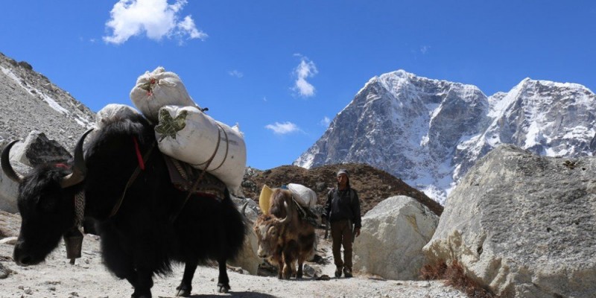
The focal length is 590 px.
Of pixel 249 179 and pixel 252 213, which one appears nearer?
pixel 252 213

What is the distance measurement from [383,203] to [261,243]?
330cm

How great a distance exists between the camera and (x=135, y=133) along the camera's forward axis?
4.66 m

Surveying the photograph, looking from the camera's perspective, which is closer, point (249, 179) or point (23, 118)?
point (23, 118)

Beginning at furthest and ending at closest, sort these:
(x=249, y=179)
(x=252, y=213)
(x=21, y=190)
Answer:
(x=249, y=179)
(x=252, y=213)
(x=21, y=190)

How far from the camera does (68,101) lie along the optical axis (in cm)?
3269

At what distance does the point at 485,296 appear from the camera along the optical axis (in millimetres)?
4957

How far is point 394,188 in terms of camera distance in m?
29.0

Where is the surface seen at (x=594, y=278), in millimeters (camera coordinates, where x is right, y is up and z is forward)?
(2267, -987, 4488)

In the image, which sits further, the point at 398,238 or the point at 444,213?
the point at 398,238

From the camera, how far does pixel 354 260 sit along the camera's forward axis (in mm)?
10469

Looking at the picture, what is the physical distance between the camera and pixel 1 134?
733 inches

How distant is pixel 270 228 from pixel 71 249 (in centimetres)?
470

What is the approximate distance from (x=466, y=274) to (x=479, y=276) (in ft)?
0.95

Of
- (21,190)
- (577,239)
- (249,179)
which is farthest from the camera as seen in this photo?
(249,179)

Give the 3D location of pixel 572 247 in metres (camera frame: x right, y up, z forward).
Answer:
(2.20, -0.79, 4.70)

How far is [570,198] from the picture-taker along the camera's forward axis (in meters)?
5.07

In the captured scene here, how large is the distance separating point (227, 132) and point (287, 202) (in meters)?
3.69

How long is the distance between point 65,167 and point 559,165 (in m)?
4.24

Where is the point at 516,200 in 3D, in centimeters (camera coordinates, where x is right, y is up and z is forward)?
(194, -45, 522)

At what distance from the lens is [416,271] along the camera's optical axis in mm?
9391

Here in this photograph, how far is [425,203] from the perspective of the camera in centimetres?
2805

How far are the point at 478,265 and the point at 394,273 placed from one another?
480 cm
